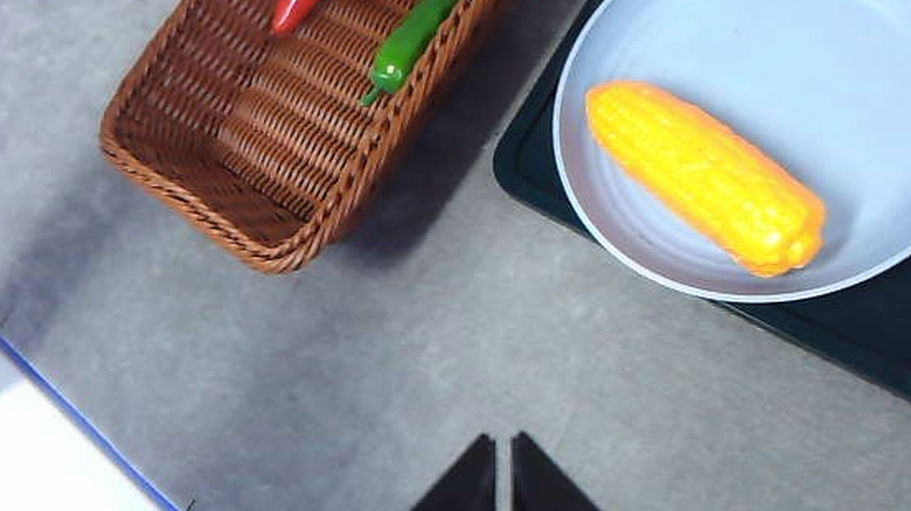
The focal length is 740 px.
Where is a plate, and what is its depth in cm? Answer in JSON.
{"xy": [819, 30], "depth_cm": 37.3}
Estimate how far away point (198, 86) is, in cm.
48.2
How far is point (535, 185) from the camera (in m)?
0.407
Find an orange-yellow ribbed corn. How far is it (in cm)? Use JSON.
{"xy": [708, 172], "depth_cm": 32.9}
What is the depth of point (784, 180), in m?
0.319
